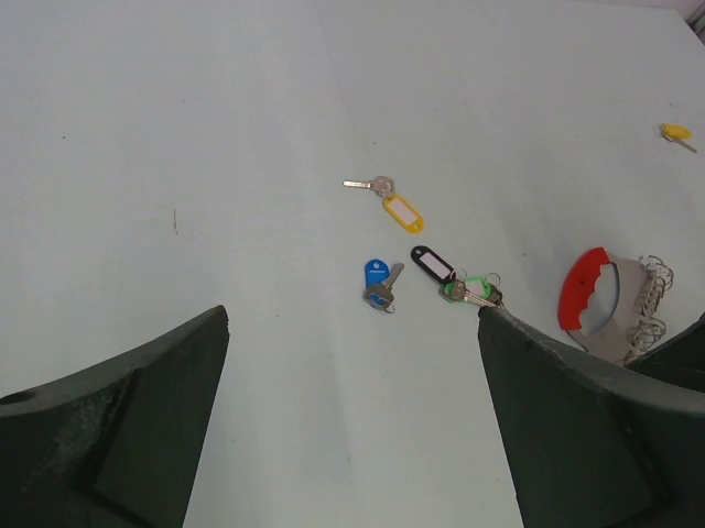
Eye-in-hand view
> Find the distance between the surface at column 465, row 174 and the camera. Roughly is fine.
Roughly 0.47 m from the viewpoint.
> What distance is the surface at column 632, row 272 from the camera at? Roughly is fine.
0.46 m.
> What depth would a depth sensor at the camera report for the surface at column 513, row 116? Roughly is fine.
Looks like 0.53 m.
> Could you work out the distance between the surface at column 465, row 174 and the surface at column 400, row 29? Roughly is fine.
Somewhere around 0.24 m.
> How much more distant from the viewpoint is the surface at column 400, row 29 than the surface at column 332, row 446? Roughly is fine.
Close to 0.25 m.
